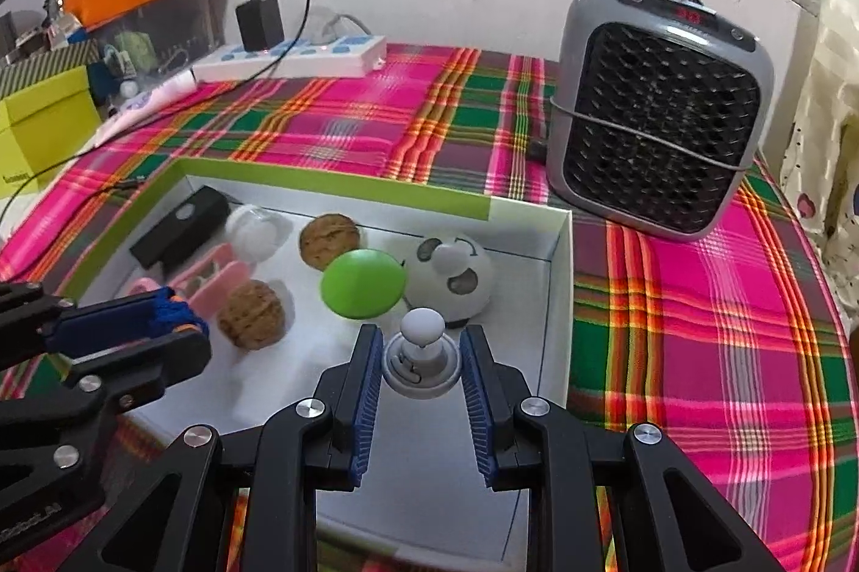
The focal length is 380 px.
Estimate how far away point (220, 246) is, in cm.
17.6
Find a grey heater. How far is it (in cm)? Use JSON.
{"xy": [662, 98], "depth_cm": 14.0}
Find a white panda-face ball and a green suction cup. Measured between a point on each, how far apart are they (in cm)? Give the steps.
White panda-face ball: pixel (448, 269), depth ≈ 15.8 cm
Green suction cup: pixel (363, 283), depth ≈ 14.2 cm
Gap in the image plane ≈ 3.4 cm
Depth gap = 15.8 - 14.2 = 1.6 cm
Total distance = √(gap in the image plane² + depth gap²) = √(3.4² + 1.6²) = 3.8 cm
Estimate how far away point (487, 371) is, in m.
0.093
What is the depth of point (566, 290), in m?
0.138
